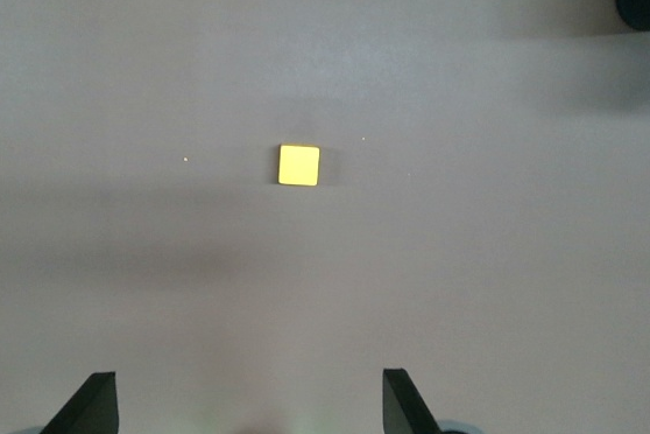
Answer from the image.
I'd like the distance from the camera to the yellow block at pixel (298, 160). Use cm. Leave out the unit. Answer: 58.5
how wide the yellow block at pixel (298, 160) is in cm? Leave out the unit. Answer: 5.0
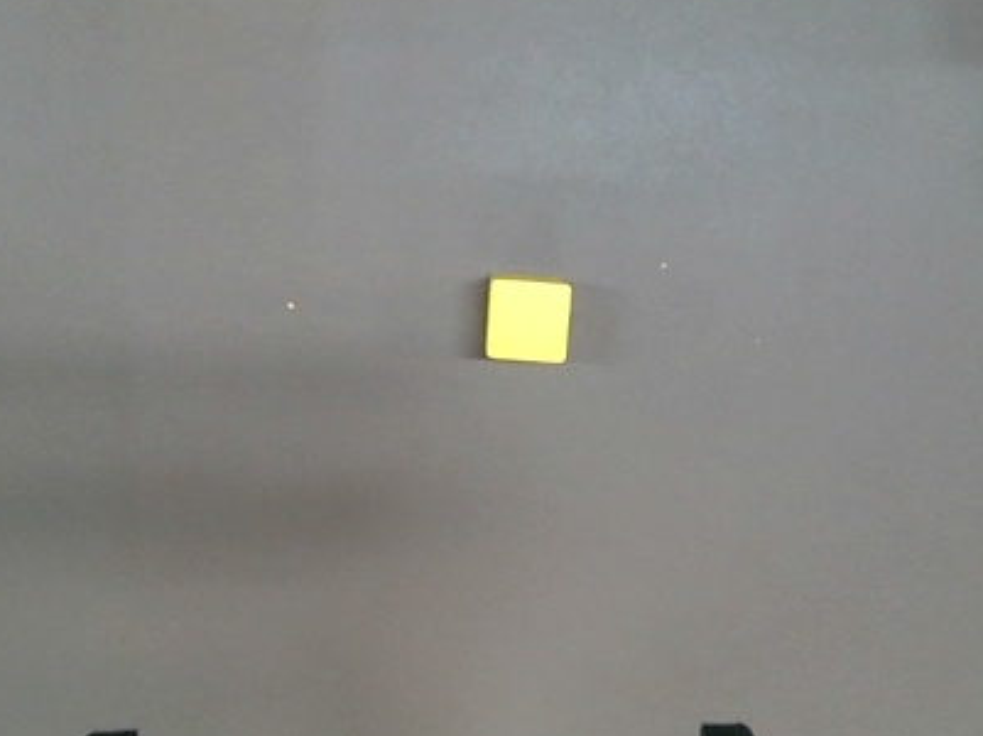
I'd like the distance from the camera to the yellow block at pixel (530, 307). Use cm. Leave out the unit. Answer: 58.8
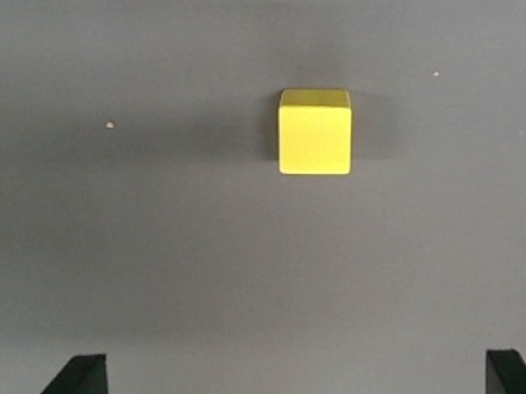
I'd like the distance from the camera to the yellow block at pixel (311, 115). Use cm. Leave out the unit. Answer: 43.6
